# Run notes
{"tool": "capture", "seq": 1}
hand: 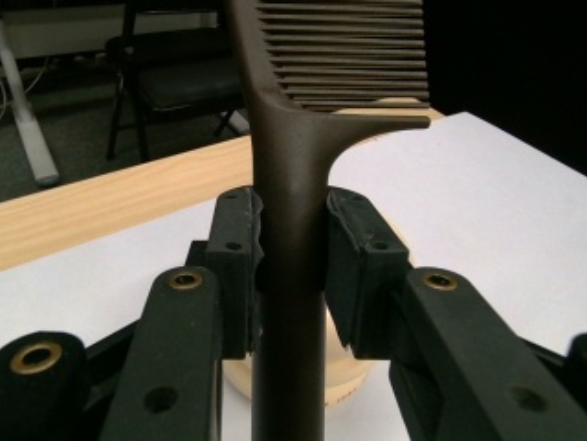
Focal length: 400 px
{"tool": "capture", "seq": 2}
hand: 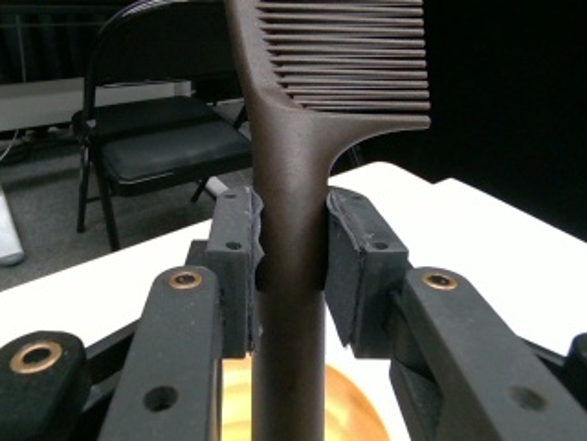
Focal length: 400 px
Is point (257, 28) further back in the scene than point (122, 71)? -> no
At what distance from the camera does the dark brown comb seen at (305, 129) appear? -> about 10 centimetres
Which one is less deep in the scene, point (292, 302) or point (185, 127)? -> point (292, 302)
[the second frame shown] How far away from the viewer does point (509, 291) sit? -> about 36 centimetres
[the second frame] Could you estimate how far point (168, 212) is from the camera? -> about 141 centimetres
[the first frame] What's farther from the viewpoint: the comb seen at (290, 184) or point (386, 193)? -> point (386, 193)
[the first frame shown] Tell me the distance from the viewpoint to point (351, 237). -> about 8 centimetres
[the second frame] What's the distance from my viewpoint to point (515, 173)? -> about 98 centimetres
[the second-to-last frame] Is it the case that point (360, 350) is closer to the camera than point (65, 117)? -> yes
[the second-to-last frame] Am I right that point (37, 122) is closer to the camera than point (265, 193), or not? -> no
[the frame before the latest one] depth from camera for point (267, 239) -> about 10 centimetres
